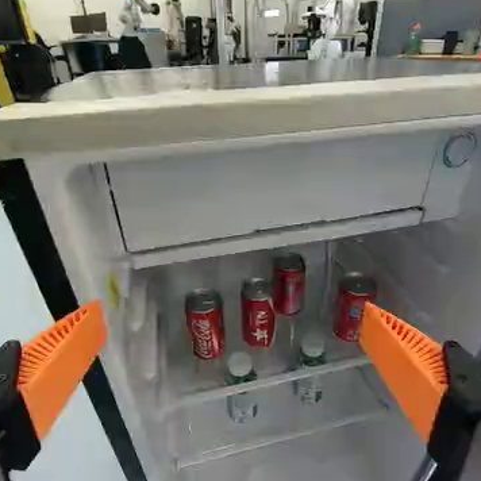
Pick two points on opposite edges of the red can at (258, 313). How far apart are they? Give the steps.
Actual size ≈ 11.3 cm
Edges: (258, 277), (258, 346)
Size in the image = 346 - 277 = 69 px
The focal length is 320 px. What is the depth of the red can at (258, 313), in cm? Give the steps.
Distance from the camera = focal length · actual size / size in the image = 320 · 11.3 / 69 = 52.4 cm
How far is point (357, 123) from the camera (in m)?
0.210
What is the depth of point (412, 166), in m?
0.341
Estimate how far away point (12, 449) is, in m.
0.106
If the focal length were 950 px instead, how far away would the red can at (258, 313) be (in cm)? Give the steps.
Distance from the camera = focal length · actual size / size in the image = 950 · 11.3 / 69 = 155.6 cm
